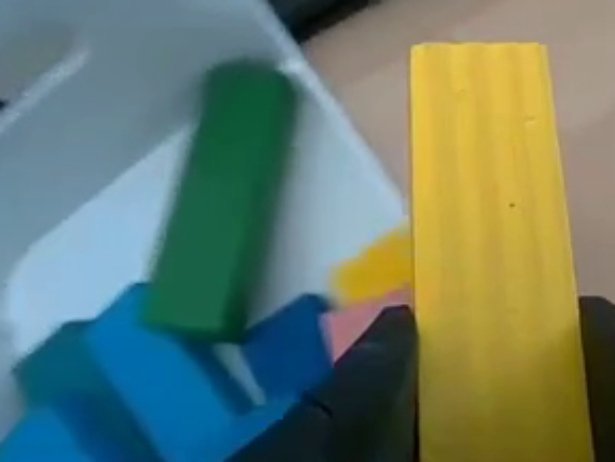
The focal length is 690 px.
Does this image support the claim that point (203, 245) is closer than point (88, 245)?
Yes

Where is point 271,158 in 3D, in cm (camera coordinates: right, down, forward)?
(-0.9, -2.0, 19.2)

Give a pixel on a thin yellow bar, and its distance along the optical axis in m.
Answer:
[503, 256], 0.096 m

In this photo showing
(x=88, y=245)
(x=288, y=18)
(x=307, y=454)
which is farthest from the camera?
(x=88, y=245)

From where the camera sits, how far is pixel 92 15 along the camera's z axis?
0.168 meters

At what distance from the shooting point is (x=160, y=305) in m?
0.189

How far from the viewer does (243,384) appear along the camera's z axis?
18.8 cm

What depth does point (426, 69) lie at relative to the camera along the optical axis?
0.367 feet

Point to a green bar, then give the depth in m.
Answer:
[222,203], 0.189 m

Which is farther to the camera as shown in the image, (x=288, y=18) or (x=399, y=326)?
(x=288, y=18)

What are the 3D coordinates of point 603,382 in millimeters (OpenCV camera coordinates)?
(36, 18, 79)

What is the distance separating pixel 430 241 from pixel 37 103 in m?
0.126

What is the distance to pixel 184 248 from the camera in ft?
0.623

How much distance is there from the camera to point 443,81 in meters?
0.110

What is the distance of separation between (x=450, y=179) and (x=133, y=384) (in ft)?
0.395

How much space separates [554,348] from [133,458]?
135 mm

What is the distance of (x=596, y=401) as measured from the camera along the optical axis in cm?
8.1

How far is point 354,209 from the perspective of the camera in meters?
0.201

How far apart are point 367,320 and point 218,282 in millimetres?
42
